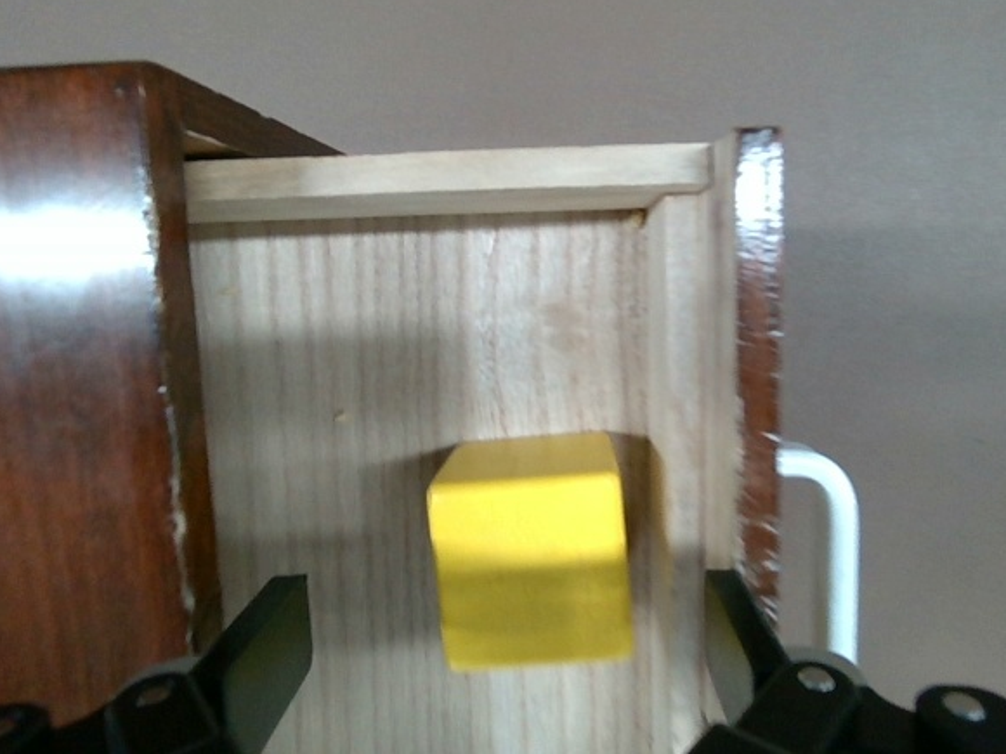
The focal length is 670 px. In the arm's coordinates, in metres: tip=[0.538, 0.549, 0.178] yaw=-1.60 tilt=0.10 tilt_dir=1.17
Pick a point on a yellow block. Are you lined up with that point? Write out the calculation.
Yellow block: at (526, 515)
Spot straight below the gripper: (508, 584)
Gap right in the image ~ 0.005 m
Gap up in the image ~ 0.020 m
Image right, in the arm's axes = (cos(yaw), sin(yaw)) = (cos(-1.60), sin(-1.60)) = (-0.029, -1.000)
Image up, in the arm's axes = (-sin(yaw), cos(yaw)) = (1.000, -0.029)
Move = gap right * image right + gap up * image up = 0.005 * (-0.029, -1.000) + 0.020 * (1.000, -0.029) = (0.020, -0.006) m
New position = tip + move = (0.538, 0.549) + (0.020, -0.006) = (0.558, 0.543) m
Length of the move = sqrt(0.020**2 + (-0.006)**2) = 0.021 m
Lined up (within 0.02 m)? 0.021 >= 0.02, so no
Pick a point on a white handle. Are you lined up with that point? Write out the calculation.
White handle: at (800, 463)
Spot straight below the gripper: (508, 584)
Gap right in the image ~ 0.075 m
Gap up in the image ~ 0.024 m
Image right, in the arm's axes = (cos(yaw), sin(yaw)) = (cos(-1.60), sin(-1.60)) = (-0.029, -1.000)
Image up, in the arm's axes = (-sin(yaw), cos(yaw)) = (1.000, -0.029)
Move = gap right * image right + gap up * image up = 0.075 * (-0.029, -1.000) + 0.024 * (1.000, -0.029) = (0.022, -0.076) m
New position = tip + move = (0.538, 0.549) + (0.022, -0.076) = (0.560, 0.473) m
Length of the move = sqrt(0.022**2 + (-0.076)**2) = 0.079 m
Lined up (within 0.02 m)? 0.079 >= 0.02, so no
